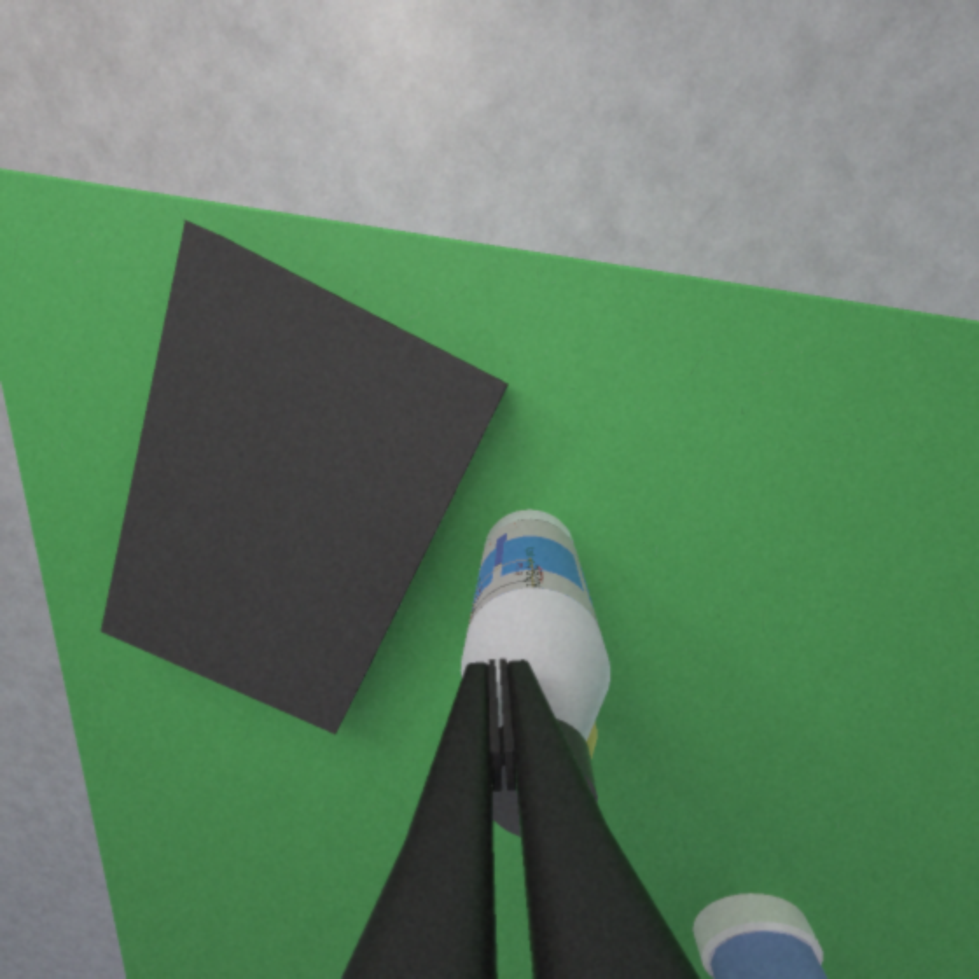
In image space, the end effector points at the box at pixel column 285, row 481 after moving up.
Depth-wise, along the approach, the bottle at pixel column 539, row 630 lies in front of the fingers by 0.02 meters.
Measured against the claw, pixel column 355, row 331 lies left.
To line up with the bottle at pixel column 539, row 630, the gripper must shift right.
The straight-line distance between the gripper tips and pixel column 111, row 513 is 0.29 meters.
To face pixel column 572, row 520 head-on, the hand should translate 0.05 meters right and 0.00 meters up.
